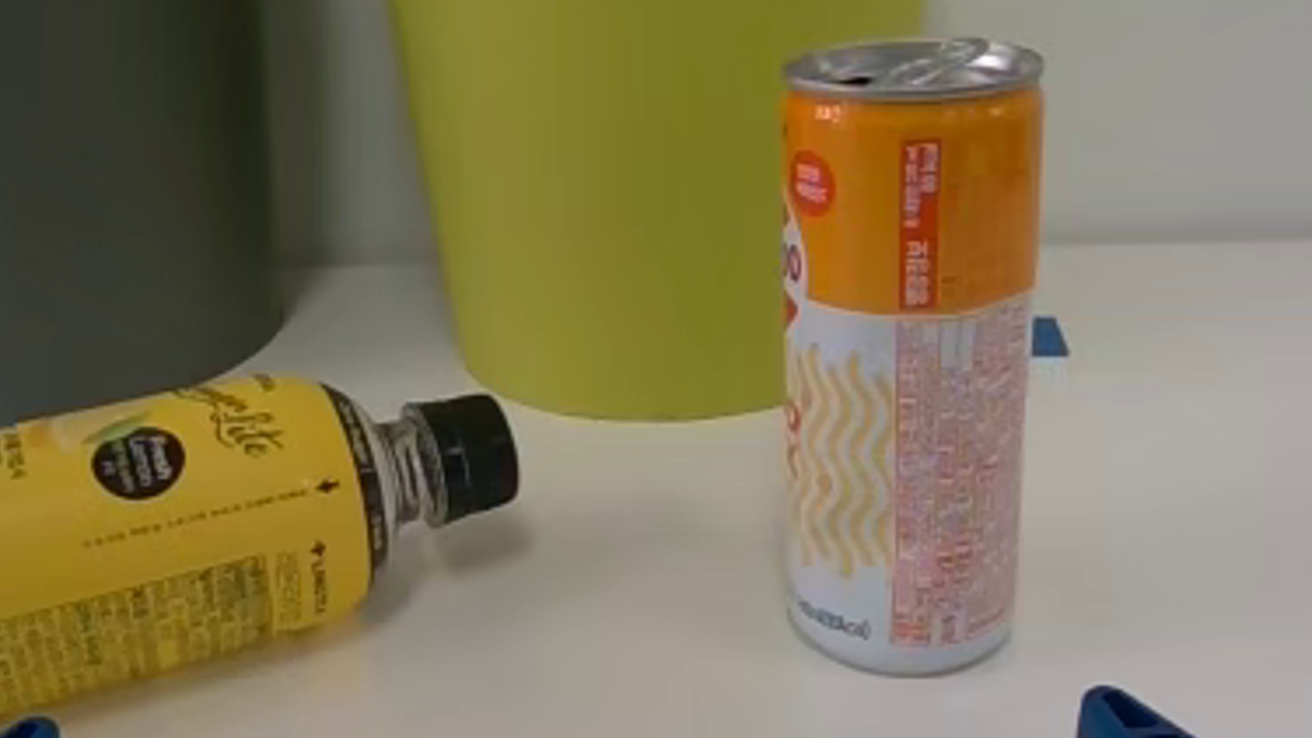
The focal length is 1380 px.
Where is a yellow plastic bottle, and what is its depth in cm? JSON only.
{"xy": [43, 564], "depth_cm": 29.2}
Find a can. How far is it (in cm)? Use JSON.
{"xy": [907, 208], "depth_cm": 26.5}
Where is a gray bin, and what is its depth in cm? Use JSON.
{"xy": [1, 36], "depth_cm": 43.0}
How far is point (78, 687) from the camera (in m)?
0.31
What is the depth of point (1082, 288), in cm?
53.9
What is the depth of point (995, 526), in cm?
29.9
